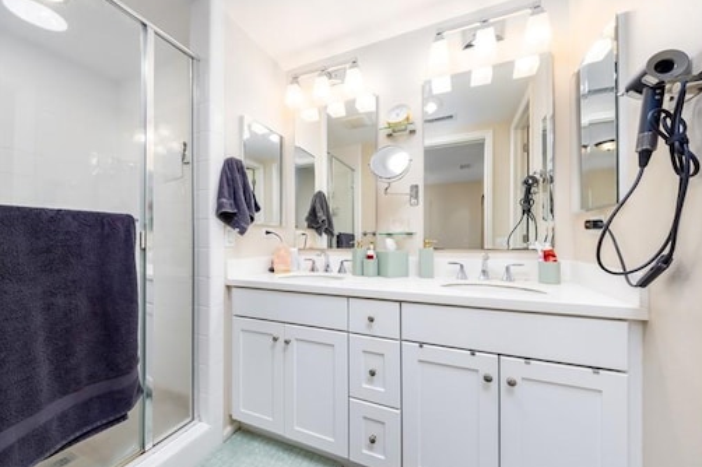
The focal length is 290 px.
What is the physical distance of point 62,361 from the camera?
0.85 meters

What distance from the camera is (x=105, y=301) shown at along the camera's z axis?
3.18 feet

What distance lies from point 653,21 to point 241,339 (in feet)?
5.96

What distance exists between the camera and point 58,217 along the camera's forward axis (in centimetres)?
87

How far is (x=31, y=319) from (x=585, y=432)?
1.66m

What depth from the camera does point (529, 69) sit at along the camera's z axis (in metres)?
1.48

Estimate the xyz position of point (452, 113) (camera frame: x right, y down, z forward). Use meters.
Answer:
(0.53, -0.64, 1.60)

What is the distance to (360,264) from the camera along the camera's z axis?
1.61 metres

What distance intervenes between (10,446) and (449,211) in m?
1.83

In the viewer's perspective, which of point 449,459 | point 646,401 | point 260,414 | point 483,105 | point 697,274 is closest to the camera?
point 697,274

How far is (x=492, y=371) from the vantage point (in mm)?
972

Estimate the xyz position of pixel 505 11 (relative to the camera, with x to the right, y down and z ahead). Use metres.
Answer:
(0.76, -1.10, 1.51)

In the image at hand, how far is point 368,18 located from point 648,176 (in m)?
1.45

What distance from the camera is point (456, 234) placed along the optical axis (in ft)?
5.18

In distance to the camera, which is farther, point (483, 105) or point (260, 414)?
point (483, 105)

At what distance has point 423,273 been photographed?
60.0 inches

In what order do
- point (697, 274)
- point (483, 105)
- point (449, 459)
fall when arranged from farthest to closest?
point (483, 105) > point (449, 459) > point (697, 274)

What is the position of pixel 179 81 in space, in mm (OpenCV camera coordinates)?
(-861, -753, 1404)

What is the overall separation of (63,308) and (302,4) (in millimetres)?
1670

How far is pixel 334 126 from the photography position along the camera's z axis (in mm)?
1838

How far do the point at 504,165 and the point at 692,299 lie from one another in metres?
0.98

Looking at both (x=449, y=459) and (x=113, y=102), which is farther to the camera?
(x=113, y=102)

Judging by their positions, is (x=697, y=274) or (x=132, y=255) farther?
(x=132, y=255)
